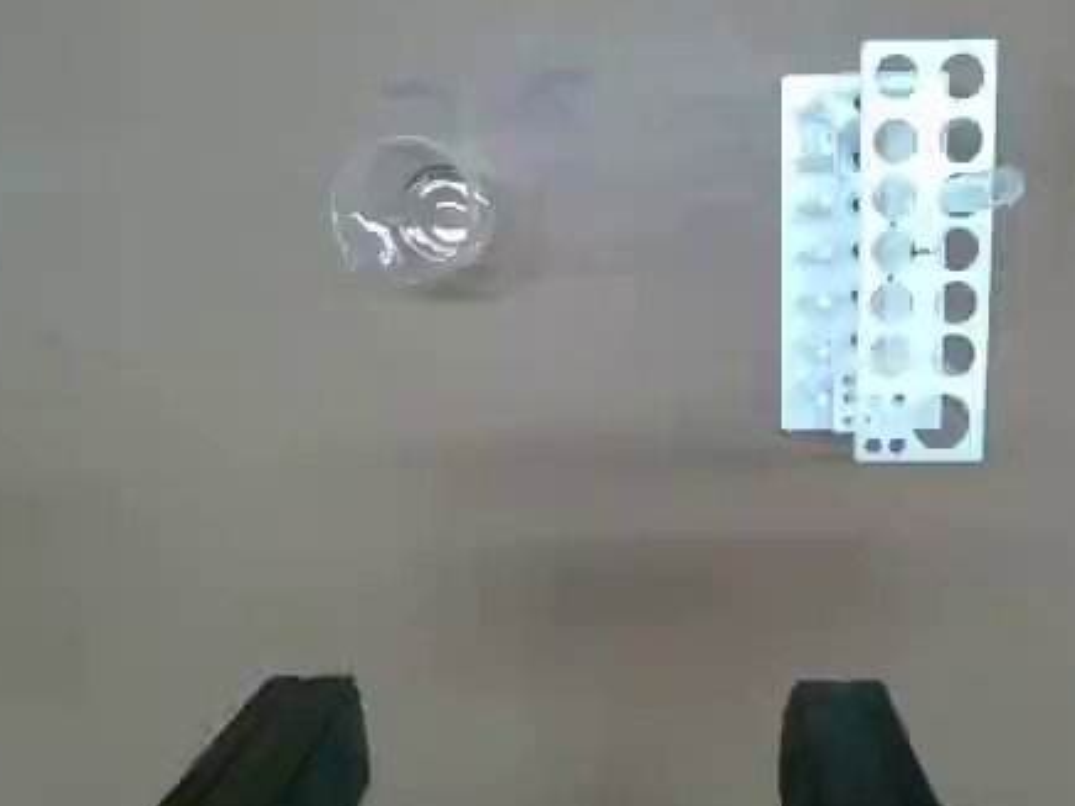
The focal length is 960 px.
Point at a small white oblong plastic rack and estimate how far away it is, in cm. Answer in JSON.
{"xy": [925, 92], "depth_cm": 48.7}
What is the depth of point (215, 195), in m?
0.59
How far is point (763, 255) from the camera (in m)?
0.59
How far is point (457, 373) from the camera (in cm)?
60.8
